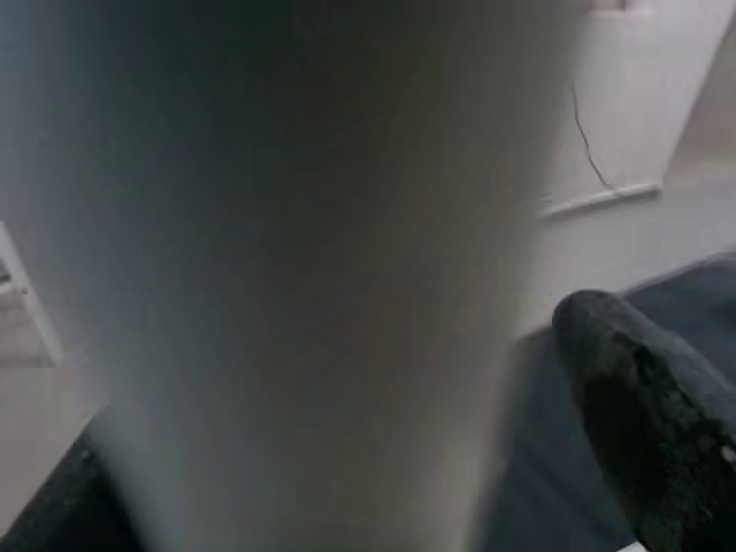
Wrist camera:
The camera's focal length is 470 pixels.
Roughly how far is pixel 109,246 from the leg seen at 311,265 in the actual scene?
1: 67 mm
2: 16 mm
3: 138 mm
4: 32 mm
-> 4
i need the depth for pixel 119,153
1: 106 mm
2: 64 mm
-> 2
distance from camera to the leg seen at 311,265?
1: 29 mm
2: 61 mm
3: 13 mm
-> 2
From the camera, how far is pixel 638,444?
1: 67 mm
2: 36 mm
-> 1
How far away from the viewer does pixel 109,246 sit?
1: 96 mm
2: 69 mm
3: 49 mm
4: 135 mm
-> 2
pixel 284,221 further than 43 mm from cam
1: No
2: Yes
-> 2
